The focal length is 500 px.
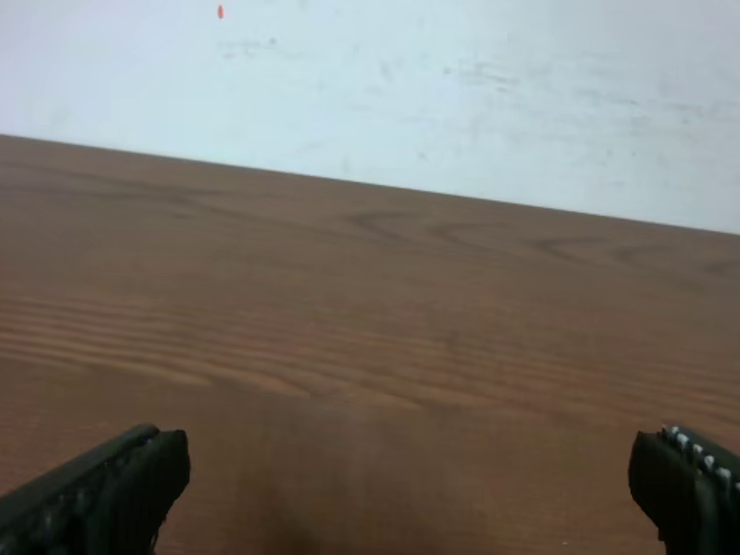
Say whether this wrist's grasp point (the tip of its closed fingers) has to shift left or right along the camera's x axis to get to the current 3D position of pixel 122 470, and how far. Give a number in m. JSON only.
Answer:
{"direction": "left", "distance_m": 0.046}

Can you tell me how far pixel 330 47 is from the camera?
0.522 metres

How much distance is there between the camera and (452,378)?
346 mm

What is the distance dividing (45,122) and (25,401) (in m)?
0.424

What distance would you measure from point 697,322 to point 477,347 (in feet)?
0.736

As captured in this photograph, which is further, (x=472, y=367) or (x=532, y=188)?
(x=532, y=188)

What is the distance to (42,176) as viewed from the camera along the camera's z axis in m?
0.542

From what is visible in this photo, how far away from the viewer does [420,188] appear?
600mm

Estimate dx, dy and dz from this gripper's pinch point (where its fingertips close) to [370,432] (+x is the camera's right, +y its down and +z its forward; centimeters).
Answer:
(-0.6, 6.0, 20.8)

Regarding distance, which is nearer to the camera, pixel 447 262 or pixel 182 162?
pixel 447 262

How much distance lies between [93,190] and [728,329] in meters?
0.626

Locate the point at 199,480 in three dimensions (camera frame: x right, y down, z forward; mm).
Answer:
(-88, 106, 268)

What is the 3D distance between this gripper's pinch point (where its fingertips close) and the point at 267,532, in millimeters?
186

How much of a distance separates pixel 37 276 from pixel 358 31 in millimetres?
364

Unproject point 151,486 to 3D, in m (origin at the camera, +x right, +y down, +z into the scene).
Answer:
(-0.038, 0.036, 0.090)

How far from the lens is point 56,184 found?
52.9 centimetres

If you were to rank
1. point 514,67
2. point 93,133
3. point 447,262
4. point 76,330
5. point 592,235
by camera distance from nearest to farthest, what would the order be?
point 76,330 → point 447,262 → point 514,67 → point 592,235 → point 93,133

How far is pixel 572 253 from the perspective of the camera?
515 mm

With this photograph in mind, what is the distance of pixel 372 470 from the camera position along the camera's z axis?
280 millimetres

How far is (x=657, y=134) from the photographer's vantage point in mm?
536

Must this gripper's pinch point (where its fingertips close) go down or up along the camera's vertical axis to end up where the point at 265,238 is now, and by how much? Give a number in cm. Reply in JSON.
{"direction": "up", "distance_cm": 7.1}

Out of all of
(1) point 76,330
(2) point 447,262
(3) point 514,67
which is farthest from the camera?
(3) point 514,67

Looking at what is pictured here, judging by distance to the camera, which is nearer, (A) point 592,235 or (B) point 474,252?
(B) point 474,252

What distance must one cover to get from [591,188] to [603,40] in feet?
0.539

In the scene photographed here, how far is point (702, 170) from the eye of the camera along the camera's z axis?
553 mm

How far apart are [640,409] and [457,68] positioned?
1.234ft

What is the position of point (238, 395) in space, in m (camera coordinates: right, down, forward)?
(-0.081, 0.073, 0.318)
